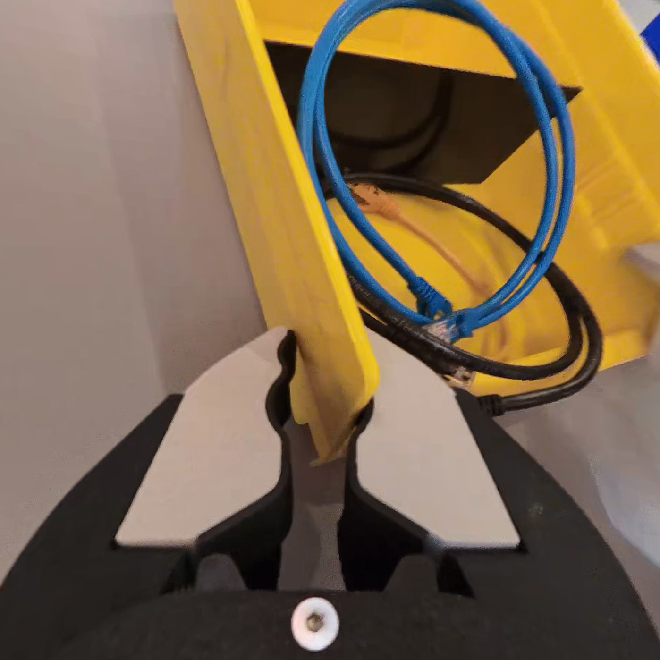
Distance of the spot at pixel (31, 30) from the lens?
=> 20.8 cm
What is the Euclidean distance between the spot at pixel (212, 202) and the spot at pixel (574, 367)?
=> 20.1 cm
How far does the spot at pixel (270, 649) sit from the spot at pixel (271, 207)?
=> 11.5 cm
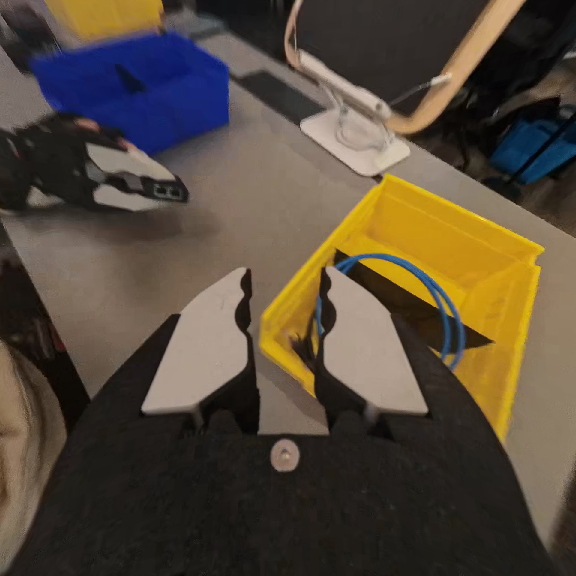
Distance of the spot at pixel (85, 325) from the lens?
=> 31.8 cm
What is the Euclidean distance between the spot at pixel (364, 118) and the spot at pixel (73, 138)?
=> 59.6 cm
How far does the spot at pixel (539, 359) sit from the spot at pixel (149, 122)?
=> 72.6 cm
